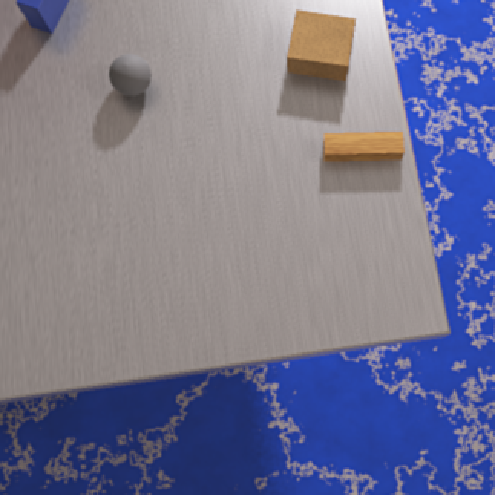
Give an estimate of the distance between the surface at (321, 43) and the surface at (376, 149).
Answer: approx. 0.126 metres
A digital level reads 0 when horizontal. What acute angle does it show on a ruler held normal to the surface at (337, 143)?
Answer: approx. 90°
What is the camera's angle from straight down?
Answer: approx. 16°
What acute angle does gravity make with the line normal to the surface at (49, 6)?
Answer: approx. 89°
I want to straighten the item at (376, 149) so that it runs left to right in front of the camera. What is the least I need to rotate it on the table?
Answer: approx. 0°
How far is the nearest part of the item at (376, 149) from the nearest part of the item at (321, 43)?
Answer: approx. 0.068 metres
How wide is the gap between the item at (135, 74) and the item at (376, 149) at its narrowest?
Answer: approx. 0.188 metres
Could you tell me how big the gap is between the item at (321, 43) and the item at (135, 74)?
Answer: approx. 0.140 metres
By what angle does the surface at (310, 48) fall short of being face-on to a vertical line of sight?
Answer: approx. 0°
